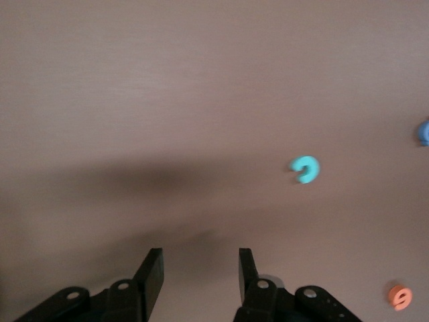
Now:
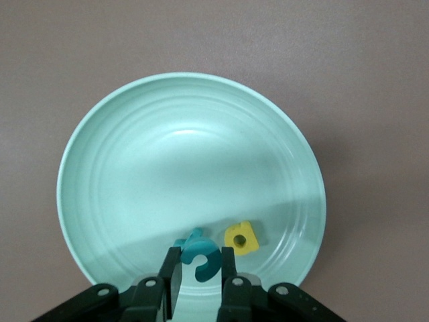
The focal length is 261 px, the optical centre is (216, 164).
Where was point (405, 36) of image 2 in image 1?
[92, 142]
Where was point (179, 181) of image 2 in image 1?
out of view
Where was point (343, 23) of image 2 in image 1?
[30, 119]
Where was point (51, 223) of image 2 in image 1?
out of view
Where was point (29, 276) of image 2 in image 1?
out of view
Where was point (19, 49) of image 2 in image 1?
out of view
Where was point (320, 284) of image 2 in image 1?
out of view
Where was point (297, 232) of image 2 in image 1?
out of view
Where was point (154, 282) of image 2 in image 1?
on the gripper
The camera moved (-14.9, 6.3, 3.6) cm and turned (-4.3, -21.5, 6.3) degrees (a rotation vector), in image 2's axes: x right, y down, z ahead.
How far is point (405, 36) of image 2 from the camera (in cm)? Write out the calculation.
Match in image 1: (92, 142)
Lens distortion: small
Corrected for the turn = (92, 142) rotated by (4.3, 21.5, -6.3) degrees = (195, 132)
Shift in x = 195 - 405 = -210 px
Pixels from centre = 195 - 216 = -21 px
Depth = (focal length * move right - pixels from centre * move ahead) / shift = (261 * (-14.9) - (-21) * 3.6) / (-210) = (-3888.9 - (-75.6)) / (-210) = -3813.3 / (-210) = 18.2 cm
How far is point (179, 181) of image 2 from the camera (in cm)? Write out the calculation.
Match in image 1: out of view, so can't triangulate
Depth ~ 20.6 cm
